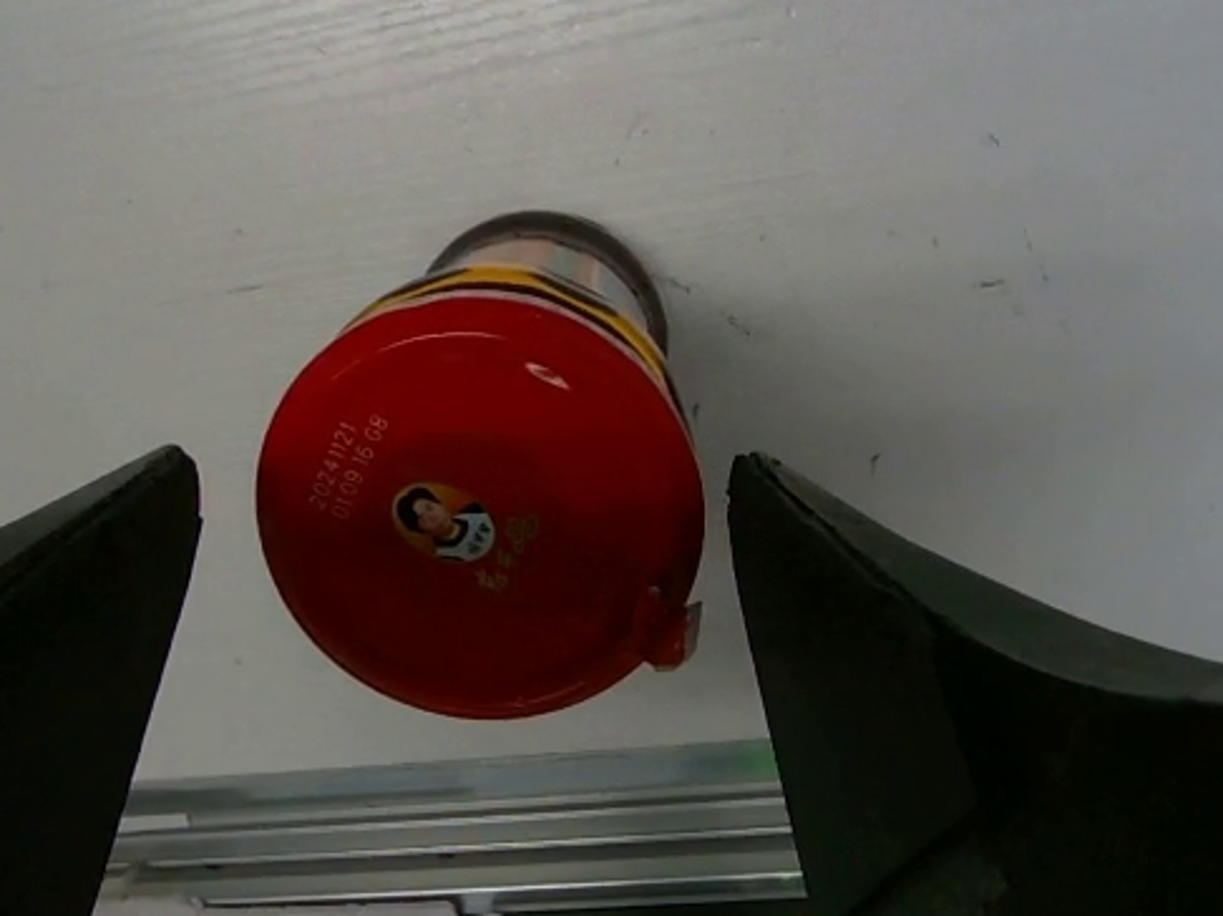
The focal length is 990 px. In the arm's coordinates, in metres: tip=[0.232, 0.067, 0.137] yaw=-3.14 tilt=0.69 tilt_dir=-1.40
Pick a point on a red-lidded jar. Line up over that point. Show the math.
Red-lidded jar: pixel (479, 502)
Going straight down, the gripper lands at: (462, 474)
Gap right in the picture ≈ 0.005 m
Gap up in the picture ≈ 0.000 m
Picture right, in the arm's axes = (cos(yaw), sin(yaw)) = (cos(-3.14), sin(-3.14)) = (-1.000, -0.002)
Picture up, in the arm's axes = (-sin(yaw), cos(yaw)) = (0.002, -1.000)
Move = gap right × picture right + gap up × picture up = 0.005 × (-1.000, -0.002) + 0.000 × (0.002, -1.000) = (-0.005, 0.000) m
Target = tip + move = (0.232, 0.067) + (-0.005, 0.000) = (0.227, 0.067) m
Length of the move = √((-0.005)² + 0.000²) = 0.005 m
Lined up already (within 0.02 m)? 0.005 < 0.02, so yes
